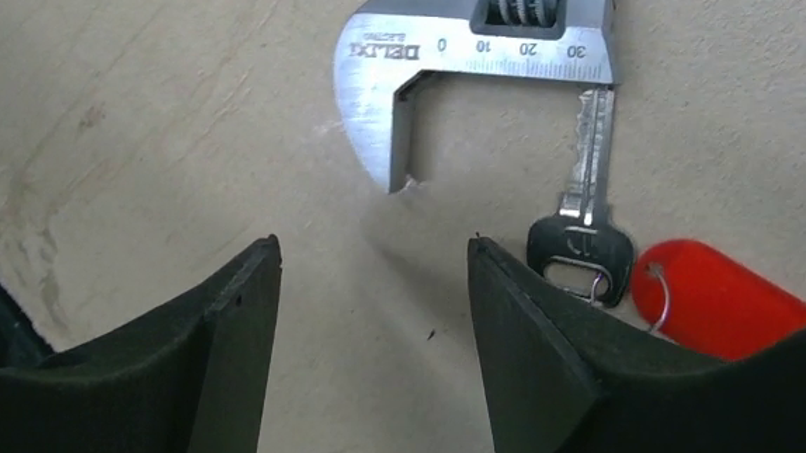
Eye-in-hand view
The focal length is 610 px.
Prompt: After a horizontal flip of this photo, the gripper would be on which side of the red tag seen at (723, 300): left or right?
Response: right

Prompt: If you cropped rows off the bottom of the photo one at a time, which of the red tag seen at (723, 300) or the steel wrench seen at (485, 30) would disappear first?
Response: the red tag

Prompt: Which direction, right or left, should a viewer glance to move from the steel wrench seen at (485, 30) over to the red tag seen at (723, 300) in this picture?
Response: right

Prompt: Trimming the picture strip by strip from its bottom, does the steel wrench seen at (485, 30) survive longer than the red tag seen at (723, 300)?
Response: yes

